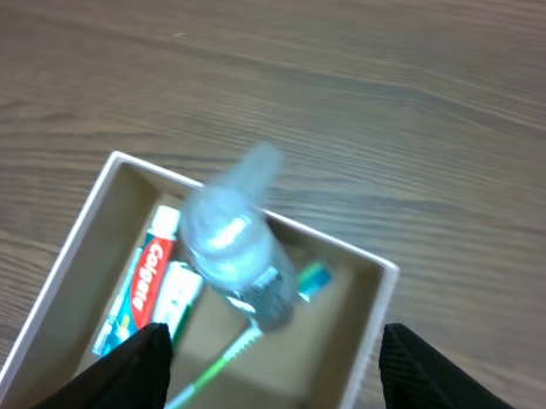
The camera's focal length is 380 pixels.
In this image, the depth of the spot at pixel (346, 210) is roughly 33.5 centimeters.
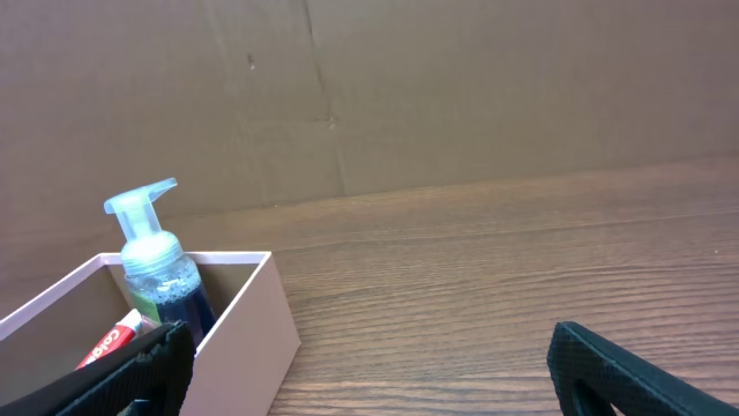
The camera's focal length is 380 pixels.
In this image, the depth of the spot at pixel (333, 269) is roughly 45.3 centimeters.
